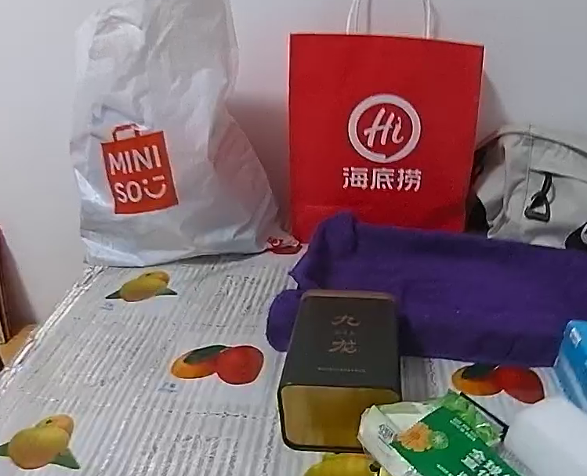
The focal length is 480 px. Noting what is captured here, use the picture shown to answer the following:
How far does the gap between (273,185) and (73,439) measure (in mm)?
447

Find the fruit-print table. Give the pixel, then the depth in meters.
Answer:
[123, 412], 0.358 meters

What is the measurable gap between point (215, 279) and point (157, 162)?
15.1 centimetres

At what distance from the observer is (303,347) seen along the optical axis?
32.5cm

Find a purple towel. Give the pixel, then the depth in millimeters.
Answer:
(460, 286), 514 millimeters

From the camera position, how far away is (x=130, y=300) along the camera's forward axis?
52.0 centimetres

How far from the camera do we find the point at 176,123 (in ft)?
1.64

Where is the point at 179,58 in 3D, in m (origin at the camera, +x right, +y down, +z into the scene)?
(-0.125, -0.196, 0.482)

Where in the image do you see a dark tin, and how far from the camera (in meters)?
(338, 369), 0.300 meters

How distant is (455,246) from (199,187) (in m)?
0.31

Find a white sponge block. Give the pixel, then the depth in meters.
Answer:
(577, 470), 0.208 meters

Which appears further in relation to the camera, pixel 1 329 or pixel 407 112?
pixel 1 329

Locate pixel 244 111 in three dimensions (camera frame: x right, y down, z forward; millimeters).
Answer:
(-76, -187, 690)

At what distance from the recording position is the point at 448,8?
0.61 metres

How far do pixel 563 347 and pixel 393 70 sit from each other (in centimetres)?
36.2

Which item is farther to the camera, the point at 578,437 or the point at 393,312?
the point at 393,312

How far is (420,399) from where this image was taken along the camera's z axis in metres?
0.36

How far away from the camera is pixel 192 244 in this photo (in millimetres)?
568

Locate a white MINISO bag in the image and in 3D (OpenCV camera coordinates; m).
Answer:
[162,144], at (-0.141, -0.106, 0.503)

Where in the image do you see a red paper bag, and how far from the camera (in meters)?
(385,132), 0.570 meters

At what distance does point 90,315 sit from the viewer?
0.50 metres

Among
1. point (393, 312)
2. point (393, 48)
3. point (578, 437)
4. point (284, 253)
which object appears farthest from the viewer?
point (284, 253)

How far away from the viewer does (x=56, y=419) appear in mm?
353
